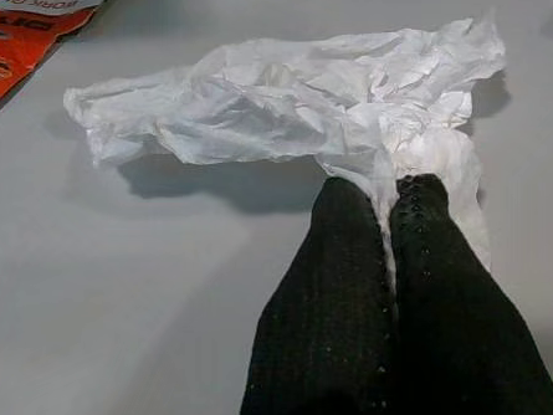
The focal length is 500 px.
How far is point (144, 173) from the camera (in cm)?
10.9
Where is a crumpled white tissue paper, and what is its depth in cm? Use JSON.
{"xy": [306, 102], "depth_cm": 11.0}
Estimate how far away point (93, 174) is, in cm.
10.9
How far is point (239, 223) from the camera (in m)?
0.100
